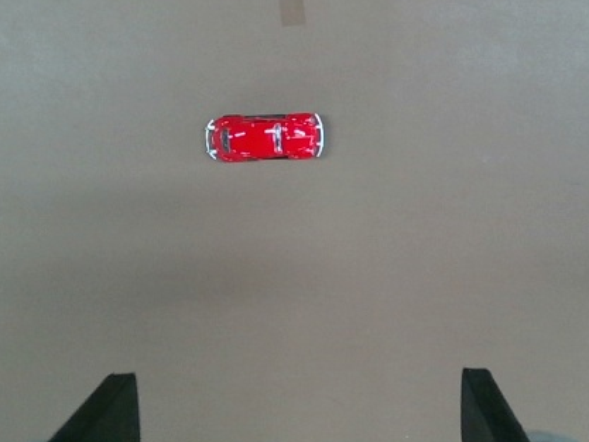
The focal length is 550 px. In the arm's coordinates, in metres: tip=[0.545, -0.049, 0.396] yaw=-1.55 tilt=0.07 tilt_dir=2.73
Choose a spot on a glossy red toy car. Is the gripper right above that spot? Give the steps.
Glossy red toy car: at (278, 136)
Going straight down, the gripper lands at: (339, 174)
Gap right in the picture ≈ -0.057 m
Gap up in the picture ≈ 0.043 m
Picture right, in the arm's axes = (cos(yaw), sin(yaw)) = (cos(-1.55), sin(-1.55)) = (0.021, -1.000)
Picture up, in the arm's axes = (-sin(yaw), cos(yaw)) = (1.000, 0.021)
Move = gap right × picture right + gap up × picture up = -0.057 × (0.021, -1.000) + 0.043 × (1.000, 0.021) = (0.042, 0.058) m
New position = tip + move = (0.545, -0.049) + (0.042, 0.058) = (0.587, 0.009) m
Distance to move = √(0.042² + 0.058²) = 0.072 m
Lined up (within 0.02 m)? 0.072 ≥ 0.02, so no
